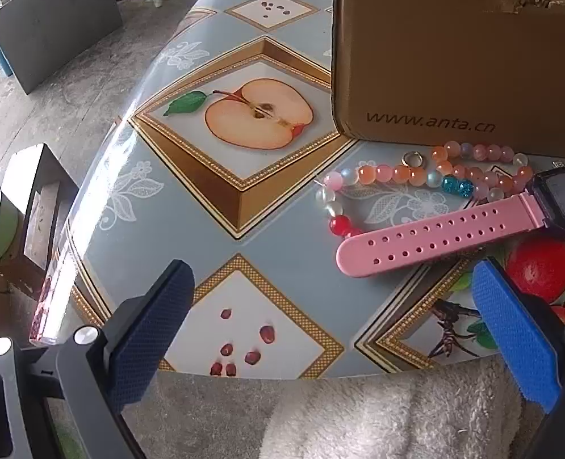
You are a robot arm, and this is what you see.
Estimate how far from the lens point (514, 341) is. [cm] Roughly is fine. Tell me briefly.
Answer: About 8 cm.
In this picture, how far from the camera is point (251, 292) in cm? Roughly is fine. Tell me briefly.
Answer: It's 16 cm away.
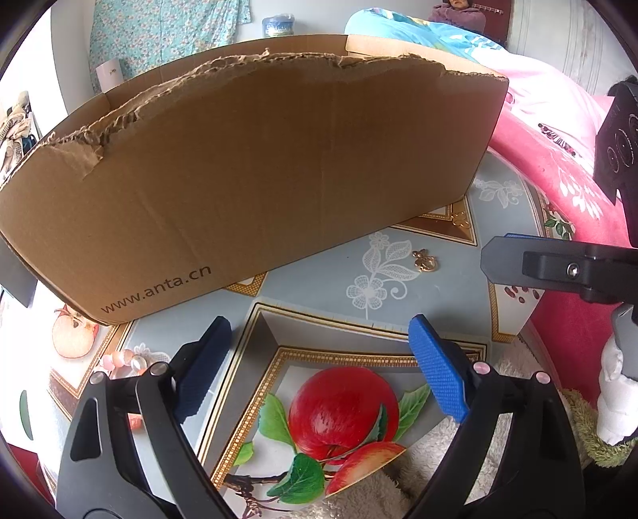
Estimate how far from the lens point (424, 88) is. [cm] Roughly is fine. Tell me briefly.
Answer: About 8 cm.
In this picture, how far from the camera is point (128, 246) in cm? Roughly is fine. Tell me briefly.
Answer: It's 8 cm away.
